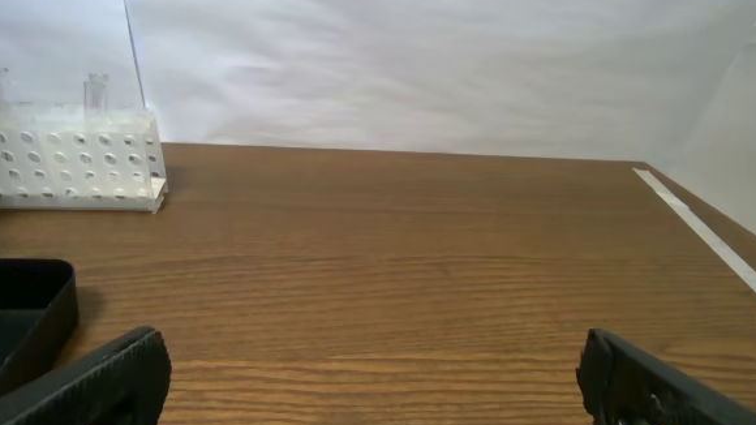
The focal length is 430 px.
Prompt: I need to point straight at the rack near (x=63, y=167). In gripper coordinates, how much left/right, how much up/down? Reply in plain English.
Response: The gripper should go 0.31 metres to the left and 0.08 metres down.

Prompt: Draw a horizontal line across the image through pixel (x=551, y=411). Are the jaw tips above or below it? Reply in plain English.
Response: In the image, the jaw tips are above pixel (x=551, y=411).

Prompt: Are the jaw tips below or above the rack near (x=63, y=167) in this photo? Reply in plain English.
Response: The jaw tips appear below the rack near (x=63, y=167) in the photo.

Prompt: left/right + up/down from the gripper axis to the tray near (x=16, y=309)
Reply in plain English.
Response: To center the tray near (x=16, y=309) on the tool axis, the gripper moves 0.27 metres to the left and 0.13 metres down.

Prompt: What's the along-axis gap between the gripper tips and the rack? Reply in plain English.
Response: The rack is 0.31 metres ahead.

